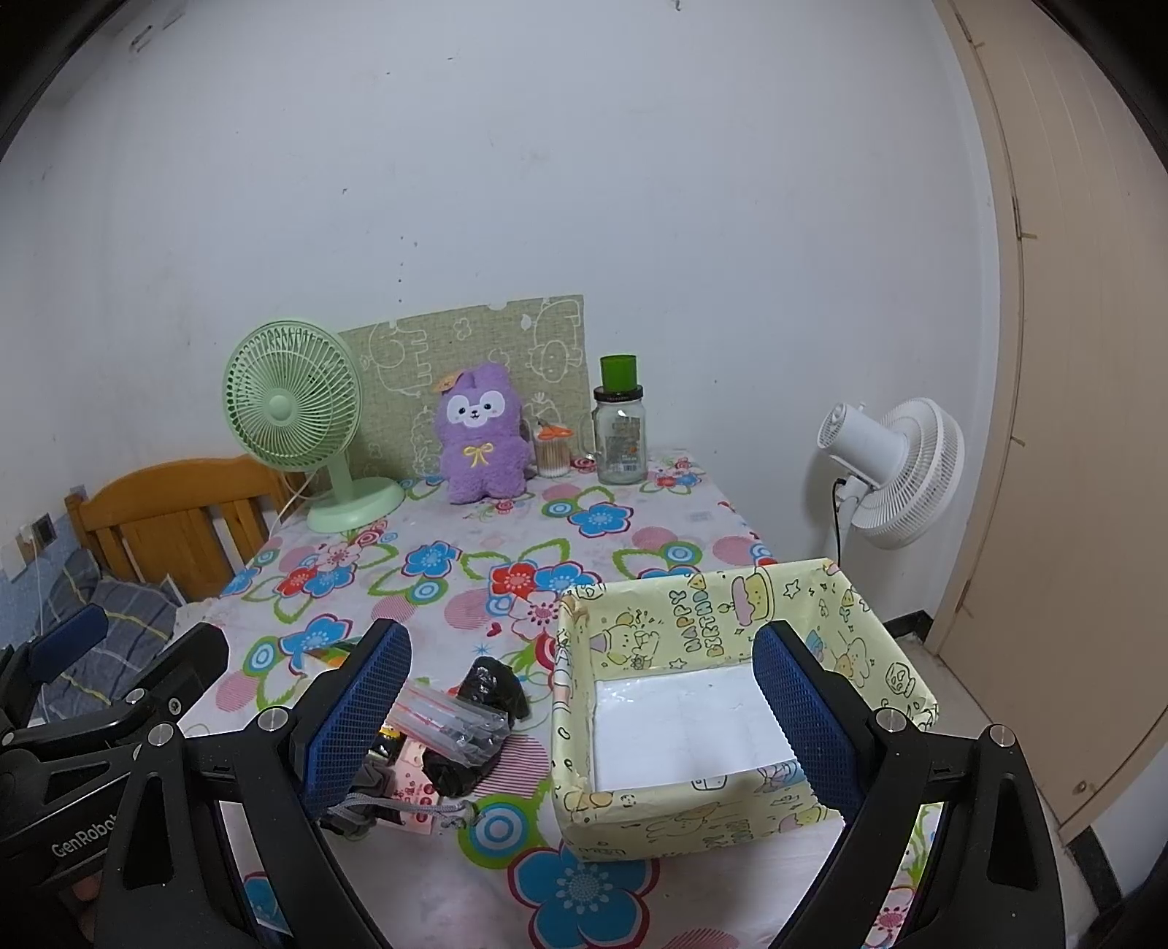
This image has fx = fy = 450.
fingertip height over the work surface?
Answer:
188 mm
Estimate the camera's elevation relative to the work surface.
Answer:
277 mm
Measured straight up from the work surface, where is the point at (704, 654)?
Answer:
35 mm
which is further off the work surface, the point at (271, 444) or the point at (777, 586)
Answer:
the point at (271, 444)
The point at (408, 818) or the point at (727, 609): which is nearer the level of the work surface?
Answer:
the point at (408, 818)
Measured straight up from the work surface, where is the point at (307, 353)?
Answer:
269 mm
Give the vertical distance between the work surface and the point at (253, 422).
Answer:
199 mm
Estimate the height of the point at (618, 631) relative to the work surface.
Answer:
64 mm
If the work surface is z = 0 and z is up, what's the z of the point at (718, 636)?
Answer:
50 mm
